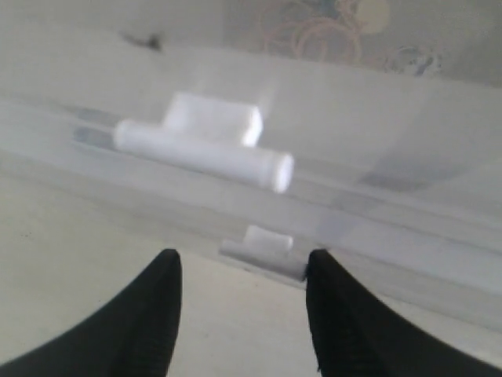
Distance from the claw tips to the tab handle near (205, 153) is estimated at 0.070 m.
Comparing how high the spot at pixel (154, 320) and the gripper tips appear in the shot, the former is lower.
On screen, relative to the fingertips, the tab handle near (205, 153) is higher.
